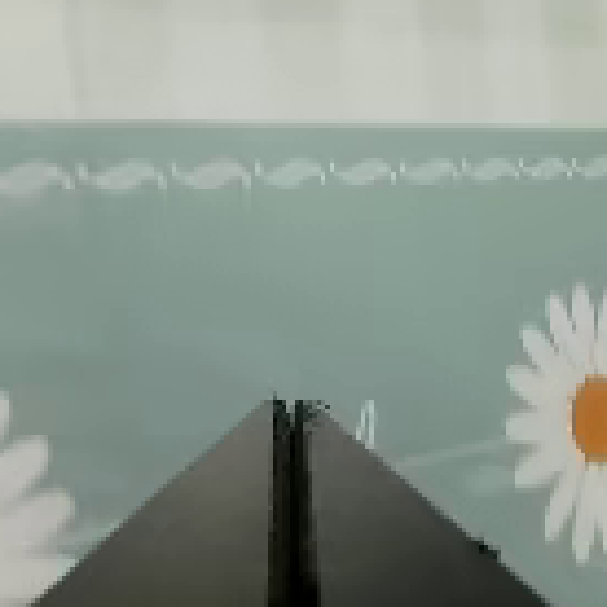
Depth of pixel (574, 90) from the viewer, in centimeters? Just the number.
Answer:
49.8
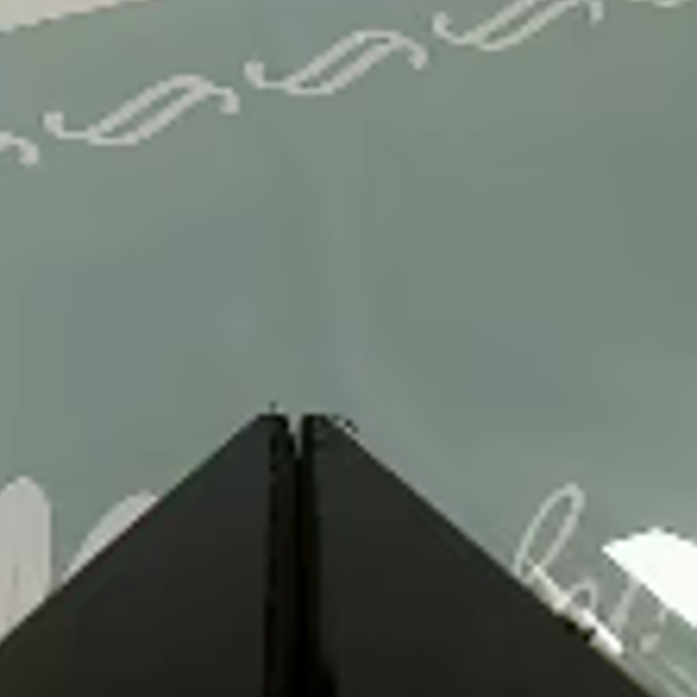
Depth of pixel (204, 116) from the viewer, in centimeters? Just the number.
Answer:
25.7
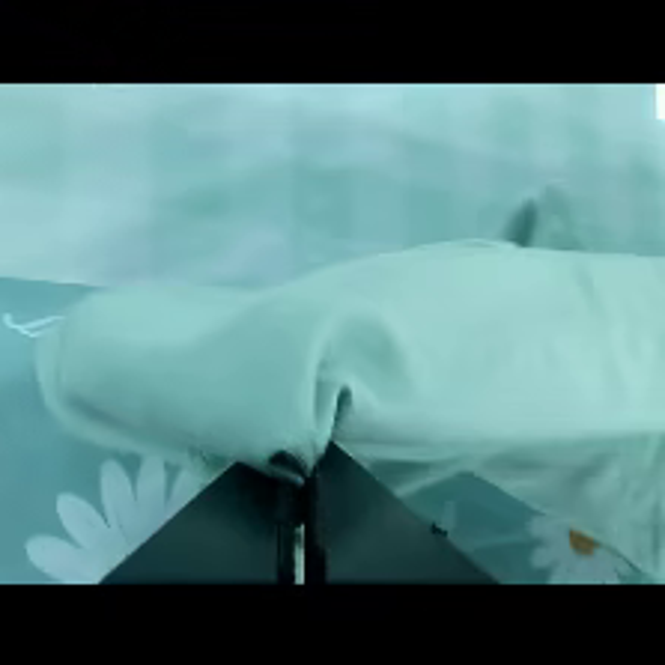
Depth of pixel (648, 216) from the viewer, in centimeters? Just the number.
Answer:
57.8
